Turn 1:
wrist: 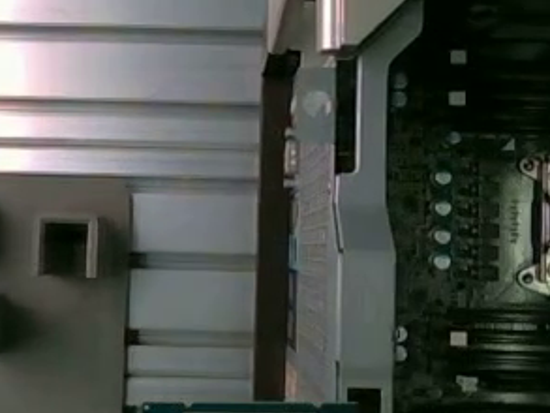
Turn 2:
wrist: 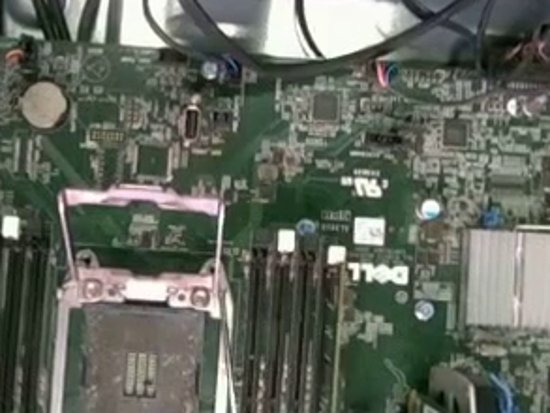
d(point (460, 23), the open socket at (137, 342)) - 8.0 inches
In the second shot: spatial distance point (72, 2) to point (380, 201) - 6.6 inches
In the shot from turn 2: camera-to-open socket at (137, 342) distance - 12.4 inches
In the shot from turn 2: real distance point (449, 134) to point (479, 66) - 1.2 inches
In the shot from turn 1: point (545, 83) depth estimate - 15.1 inches
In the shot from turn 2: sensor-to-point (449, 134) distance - 13.2 inches
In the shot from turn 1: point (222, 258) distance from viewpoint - 15.3 inches
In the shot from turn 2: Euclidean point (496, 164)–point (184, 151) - 5.4 inches
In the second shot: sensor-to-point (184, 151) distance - 12.8 inches
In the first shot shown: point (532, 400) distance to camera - 14.8 inches
